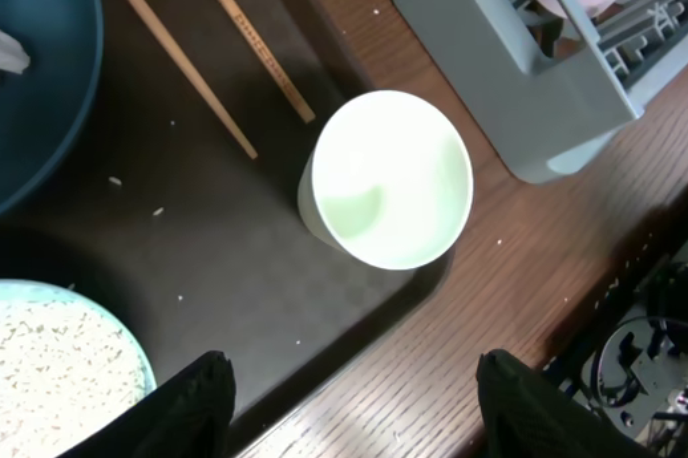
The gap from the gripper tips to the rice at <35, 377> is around 186 mm.
